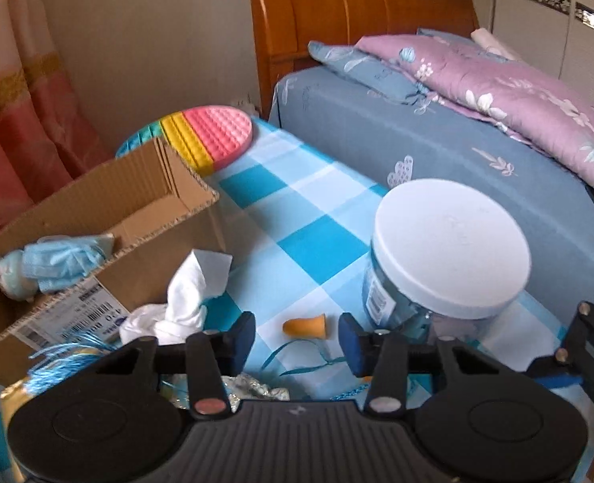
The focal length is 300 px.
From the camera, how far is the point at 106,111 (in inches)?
30.09

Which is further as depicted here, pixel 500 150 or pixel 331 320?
pixel 500 150

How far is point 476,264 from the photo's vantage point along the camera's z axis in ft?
0.43

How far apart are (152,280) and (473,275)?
7.32 inches

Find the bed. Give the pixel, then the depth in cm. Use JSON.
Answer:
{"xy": [421, 140], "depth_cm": 57.8}

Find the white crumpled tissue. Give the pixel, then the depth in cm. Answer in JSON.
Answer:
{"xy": [181, 304], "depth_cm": 16.7}

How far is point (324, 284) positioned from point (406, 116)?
0.61 metres

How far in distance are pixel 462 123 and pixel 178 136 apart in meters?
0.66

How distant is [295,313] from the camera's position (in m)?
0.20

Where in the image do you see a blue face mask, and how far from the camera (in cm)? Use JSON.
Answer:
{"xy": [58, 260], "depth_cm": 18.7}

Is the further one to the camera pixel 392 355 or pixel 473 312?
pixel 473 312

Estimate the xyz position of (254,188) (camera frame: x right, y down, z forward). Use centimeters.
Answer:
(-4.3, -5.3, 29.6)

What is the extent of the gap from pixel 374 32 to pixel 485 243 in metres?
1.25

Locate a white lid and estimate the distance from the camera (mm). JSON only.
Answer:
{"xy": [451, 252], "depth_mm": 138}

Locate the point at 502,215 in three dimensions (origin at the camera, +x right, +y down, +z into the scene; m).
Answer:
(0.129, -0.017, 0.155)

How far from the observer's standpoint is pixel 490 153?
0.54 meters

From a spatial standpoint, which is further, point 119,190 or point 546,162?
point 546,162

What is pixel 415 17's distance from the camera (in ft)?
3.50

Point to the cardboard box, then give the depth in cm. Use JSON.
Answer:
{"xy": [114, 204], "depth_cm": 24.7}

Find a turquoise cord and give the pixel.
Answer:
(306, 370)

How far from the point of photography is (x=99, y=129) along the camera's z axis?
30.84 inches

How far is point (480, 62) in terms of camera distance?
0.69 m

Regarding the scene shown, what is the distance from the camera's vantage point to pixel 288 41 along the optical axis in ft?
2.73
